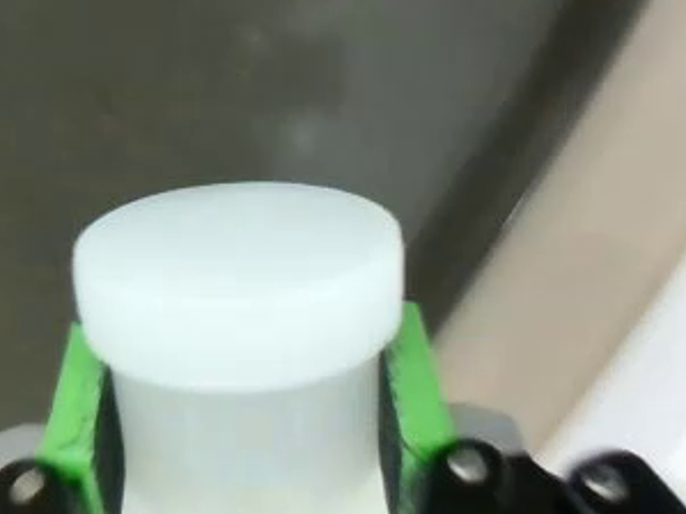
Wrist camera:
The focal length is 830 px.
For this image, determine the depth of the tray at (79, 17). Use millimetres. 263 millimetres
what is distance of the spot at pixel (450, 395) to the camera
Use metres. 0.362 metres
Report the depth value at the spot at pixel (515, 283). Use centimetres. 34.7 centimetres
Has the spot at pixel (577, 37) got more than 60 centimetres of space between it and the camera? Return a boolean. false
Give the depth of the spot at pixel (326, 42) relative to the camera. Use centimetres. 28.6 centimetres
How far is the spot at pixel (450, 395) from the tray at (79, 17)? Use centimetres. 21.9 centimetres
